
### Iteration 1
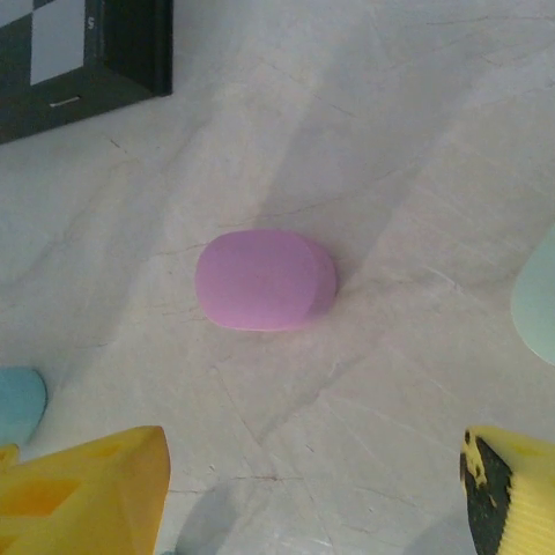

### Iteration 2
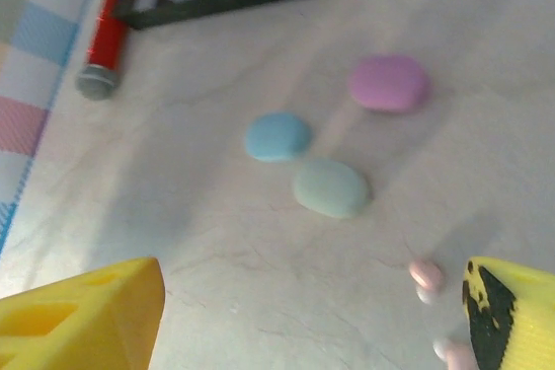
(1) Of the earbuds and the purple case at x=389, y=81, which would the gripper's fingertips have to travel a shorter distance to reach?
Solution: The earbuds
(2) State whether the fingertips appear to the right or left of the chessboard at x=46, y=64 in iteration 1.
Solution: Right
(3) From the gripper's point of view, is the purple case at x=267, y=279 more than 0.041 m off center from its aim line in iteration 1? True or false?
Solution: False
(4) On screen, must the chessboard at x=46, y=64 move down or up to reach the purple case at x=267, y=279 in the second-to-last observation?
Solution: Down
